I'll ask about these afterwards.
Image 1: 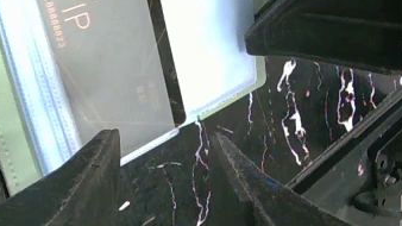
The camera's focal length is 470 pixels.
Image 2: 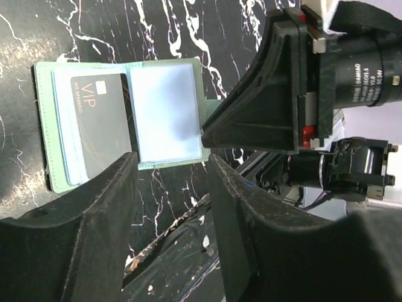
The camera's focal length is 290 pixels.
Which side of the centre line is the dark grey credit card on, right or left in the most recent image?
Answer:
left
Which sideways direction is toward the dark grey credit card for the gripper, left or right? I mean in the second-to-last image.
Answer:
left
